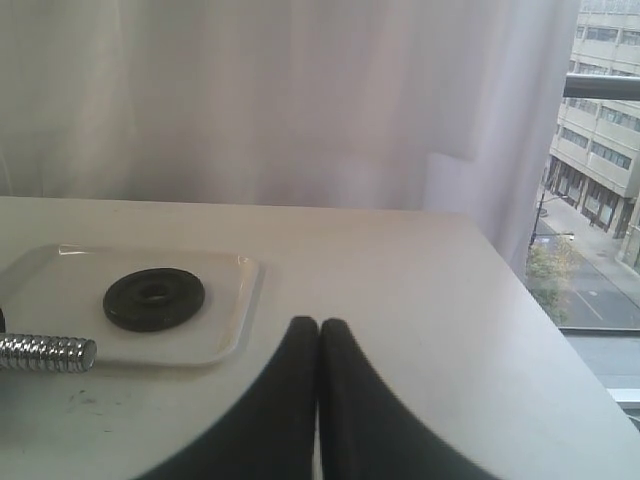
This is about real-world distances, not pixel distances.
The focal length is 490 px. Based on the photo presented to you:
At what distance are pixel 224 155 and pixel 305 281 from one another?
0.315 m

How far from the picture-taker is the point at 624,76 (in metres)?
1.215

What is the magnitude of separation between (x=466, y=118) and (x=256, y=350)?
516 millimetres

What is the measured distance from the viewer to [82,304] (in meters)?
0.497

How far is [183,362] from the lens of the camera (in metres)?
0.424

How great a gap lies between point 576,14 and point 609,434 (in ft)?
1.943

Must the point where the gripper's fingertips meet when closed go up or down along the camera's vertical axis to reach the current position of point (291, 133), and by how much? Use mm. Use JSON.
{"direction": "up", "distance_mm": 165}

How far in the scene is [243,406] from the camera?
0.077m

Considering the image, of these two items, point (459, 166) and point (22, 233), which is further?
point (459, 166)

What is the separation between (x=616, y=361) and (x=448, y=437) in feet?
4.693

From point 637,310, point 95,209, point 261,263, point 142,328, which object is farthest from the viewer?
point 637,310

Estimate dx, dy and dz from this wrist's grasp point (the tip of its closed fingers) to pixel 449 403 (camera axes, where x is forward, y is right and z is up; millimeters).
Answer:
(271, 103, -114)

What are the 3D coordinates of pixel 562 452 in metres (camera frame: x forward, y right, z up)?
(0.350, 0.171, -0.164)

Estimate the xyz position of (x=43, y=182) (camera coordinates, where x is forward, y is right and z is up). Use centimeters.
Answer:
(80.6, -44.6, 5.9)

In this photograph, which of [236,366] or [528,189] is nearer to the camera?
[236,366]

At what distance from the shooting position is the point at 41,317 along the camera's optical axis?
18.64 inches

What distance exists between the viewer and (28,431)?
353 millimetres

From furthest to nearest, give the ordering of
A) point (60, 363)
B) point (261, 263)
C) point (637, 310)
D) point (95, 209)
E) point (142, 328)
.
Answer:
point (637, 310)
point (95, 209)
point (261, 263)
point (142, 328)
point (60, 363)

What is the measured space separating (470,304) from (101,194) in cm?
60.5

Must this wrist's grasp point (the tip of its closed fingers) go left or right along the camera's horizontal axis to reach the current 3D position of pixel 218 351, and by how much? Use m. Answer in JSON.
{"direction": "left", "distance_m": 0.089}

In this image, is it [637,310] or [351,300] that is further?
[637,310]

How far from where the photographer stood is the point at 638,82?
3.859ft

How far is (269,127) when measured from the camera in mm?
763

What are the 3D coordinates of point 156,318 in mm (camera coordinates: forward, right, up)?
(460, -151, -92)

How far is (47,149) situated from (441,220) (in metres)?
0.619

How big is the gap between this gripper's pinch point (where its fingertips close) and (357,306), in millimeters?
397

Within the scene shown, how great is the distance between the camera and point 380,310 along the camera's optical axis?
50.7cm
